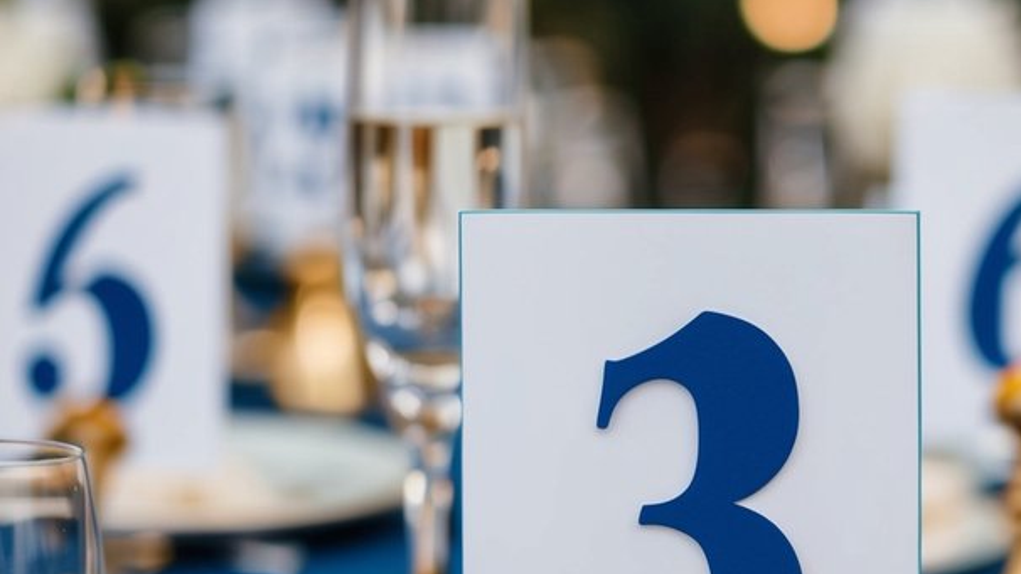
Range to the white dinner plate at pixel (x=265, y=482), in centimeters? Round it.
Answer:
138 cm.
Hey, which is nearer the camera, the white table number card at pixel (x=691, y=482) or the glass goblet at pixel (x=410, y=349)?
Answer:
The white table number card.
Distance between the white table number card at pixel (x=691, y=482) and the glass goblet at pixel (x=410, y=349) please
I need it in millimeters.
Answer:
155 mm.
